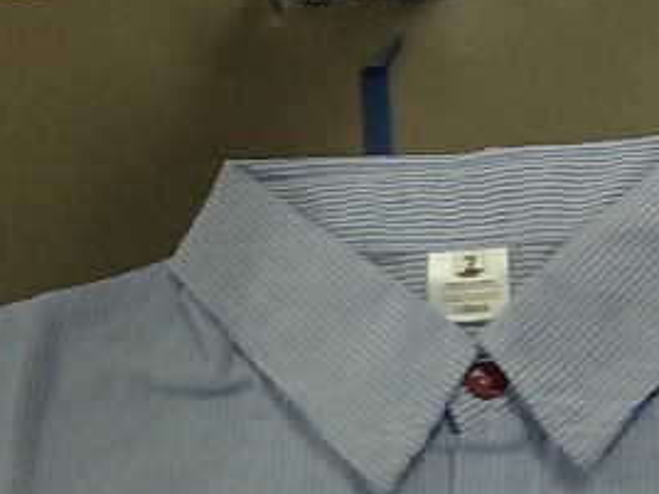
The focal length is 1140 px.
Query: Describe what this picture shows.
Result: A striped blue and white garment with a pointed collar lies on a brown surface, with a dark blue strip sticking out above it.
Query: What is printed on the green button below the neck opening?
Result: The button there is dark red, not green, and no clear print can be read on it.
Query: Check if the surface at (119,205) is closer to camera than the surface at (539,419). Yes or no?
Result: No
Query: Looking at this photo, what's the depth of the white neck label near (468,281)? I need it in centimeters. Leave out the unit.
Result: 35.4
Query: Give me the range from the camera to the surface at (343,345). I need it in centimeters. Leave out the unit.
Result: 34.9
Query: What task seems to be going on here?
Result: Possibly handling or folding clothing
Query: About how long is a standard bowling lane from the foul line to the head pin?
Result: About 18 metres (60 feet)
